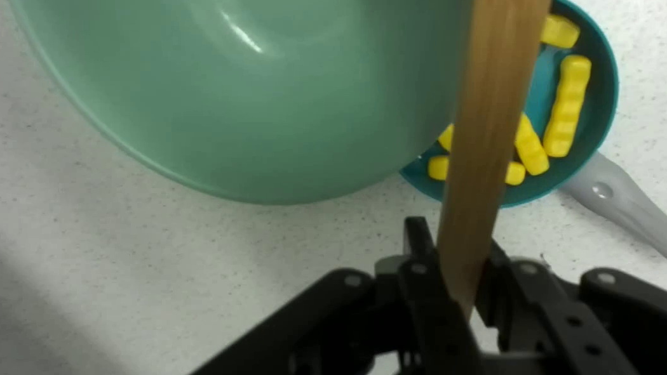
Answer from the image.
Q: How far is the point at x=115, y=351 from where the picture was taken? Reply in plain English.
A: The distance from the camera to the point at x=115, y=351 comes out to 386 mm.
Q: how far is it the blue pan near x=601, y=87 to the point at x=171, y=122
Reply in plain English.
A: The distance separating the blue pan near x=601, y=87 and the point at x=171, y=122 is roughly 202 mm.
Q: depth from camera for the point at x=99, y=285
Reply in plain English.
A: The range from the camera to the point at x=99, y=285 is 351 mm.
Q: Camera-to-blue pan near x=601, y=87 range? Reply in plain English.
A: The blue pan near x=601, y=87 has a depth from the camera of 223 mm.
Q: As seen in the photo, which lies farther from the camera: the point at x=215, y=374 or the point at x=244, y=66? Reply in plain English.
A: Between the point at x=215, y=374 and the point at x=244, y=66, the object deeper in the scene is the point at x=244, y=66.
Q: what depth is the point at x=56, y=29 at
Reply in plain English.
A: The point at x=56, y=29 has a depth from the camera of 165 mm.
